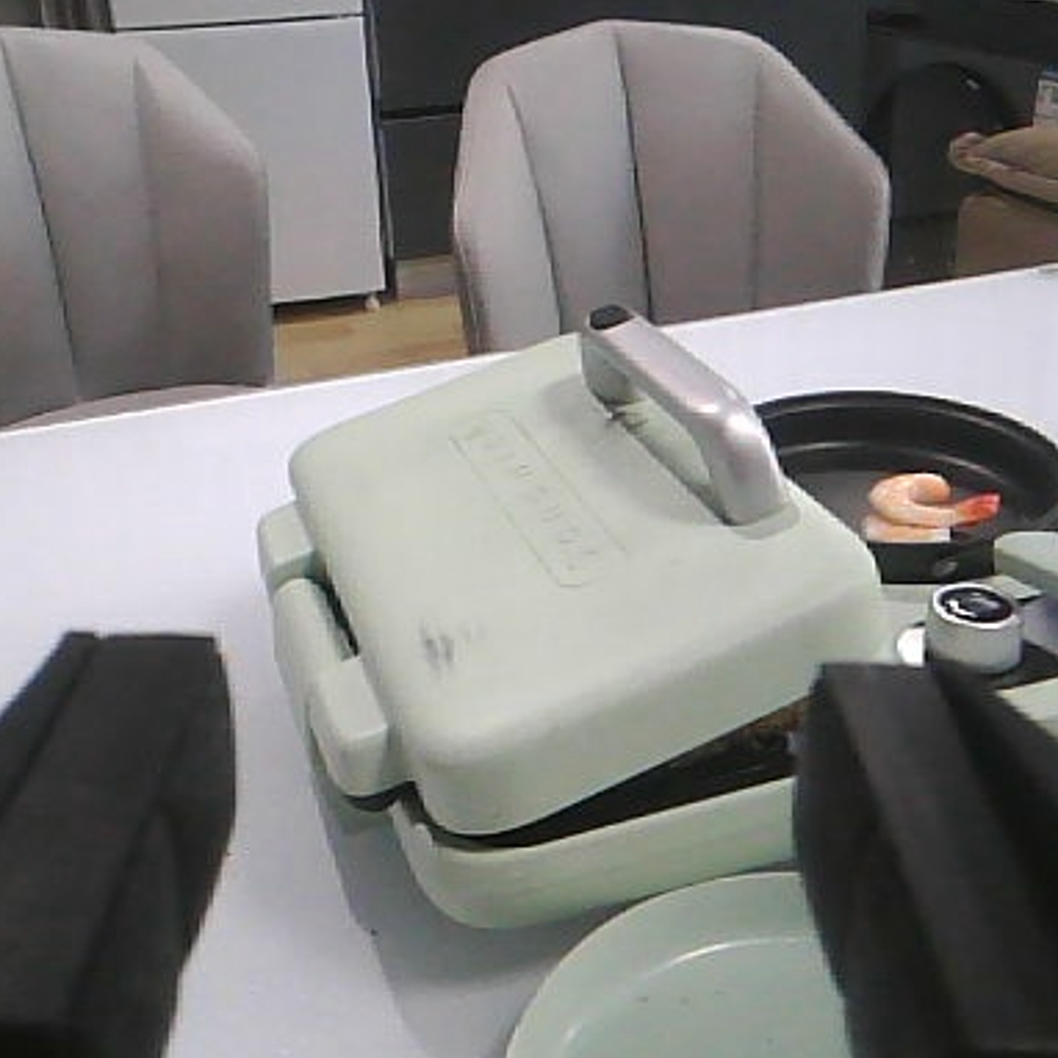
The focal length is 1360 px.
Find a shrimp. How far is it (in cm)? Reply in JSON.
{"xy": [912, 499], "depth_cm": 59.7}
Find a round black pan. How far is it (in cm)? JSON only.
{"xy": [837, 441], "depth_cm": 68.5}
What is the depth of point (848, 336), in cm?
100.0
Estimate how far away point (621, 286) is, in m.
1.51
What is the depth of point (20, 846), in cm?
8.2
